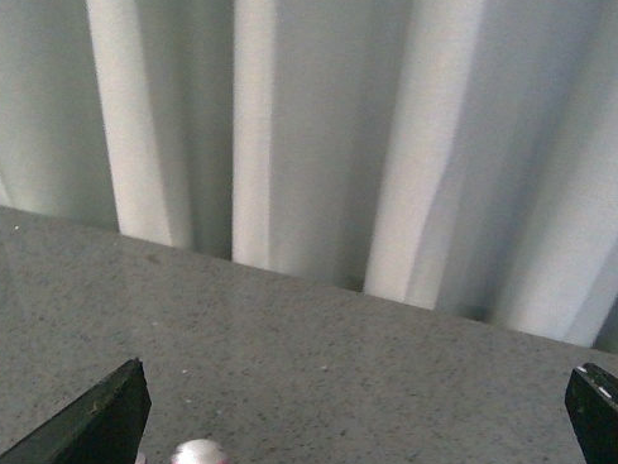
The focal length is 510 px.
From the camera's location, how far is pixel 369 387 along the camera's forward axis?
352 millimetres

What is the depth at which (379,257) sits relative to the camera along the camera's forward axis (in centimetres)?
44.5

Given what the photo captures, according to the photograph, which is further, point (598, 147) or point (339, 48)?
point (339, 48)

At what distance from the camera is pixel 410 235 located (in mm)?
408

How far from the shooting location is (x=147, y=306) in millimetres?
410

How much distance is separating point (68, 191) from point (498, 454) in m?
0.468

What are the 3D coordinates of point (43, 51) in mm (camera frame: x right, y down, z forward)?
(-236, -160, 451)

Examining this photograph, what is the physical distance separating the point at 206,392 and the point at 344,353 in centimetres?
10.8

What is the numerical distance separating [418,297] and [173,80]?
11.10 inches

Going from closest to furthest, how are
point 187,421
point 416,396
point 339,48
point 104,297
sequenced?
point 187,421 < point 416,396 < point 339,48 < point 104,297

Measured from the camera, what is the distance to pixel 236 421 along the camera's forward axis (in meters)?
0.317

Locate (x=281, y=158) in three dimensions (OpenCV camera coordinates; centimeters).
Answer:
(-2.3, -5.9, 41.6)

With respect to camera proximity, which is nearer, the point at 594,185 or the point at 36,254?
the point at 594,185

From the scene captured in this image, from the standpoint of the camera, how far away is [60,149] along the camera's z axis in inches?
19.79

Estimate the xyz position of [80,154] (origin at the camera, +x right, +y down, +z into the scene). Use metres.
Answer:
(-0.232, -0.078, 0.513)

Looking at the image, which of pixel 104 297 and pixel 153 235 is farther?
pixel 153 235

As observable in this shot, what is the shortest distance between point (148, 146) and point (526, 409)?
0.370 metres

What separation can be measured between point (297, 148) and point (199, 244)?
0.570ft

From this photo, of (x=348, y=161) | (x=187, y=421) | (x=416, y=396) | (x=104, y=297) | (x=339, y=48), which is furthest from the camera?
(x=348, y=161)

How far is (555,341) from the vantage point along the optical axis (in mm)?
415

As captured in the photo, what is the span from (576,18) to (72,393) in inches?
16.42

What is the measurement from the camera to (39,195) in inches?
20.45

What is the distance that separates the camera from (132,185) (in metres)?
0.476
